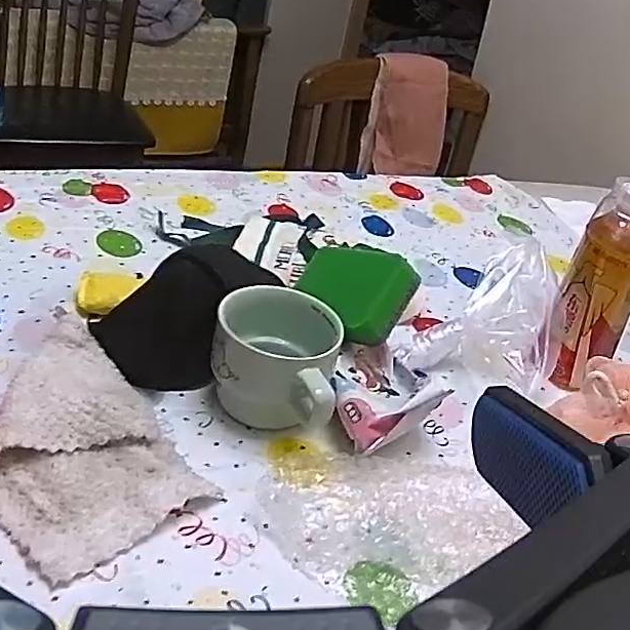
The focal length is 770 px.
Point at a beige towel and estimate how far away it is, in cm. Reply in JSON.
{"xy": [83, 474], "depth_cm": 44.4}
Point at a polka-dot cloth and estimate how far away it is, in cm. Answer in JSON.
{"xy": [15, 237], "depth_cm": 69.4}
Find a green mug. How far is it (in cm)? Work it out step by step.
Pixel: (272, 381)
Opposite edges: (213, 350), (334, 367)
Size in pixels = √((334 - 213)² + (367 - 350)²) = 122 px
Actual size ≈ 7.9 cm
Distance = focal length · actual size / size in pixels = 770 · 7.9 / 122 = 49.9 cm
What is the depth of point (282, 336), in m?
0.558
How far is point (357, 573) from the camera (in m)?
0.408
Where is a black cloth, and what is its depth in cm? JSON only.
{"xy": [158, 335], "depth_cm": 52.6}
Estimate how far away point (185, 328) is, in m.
0.525
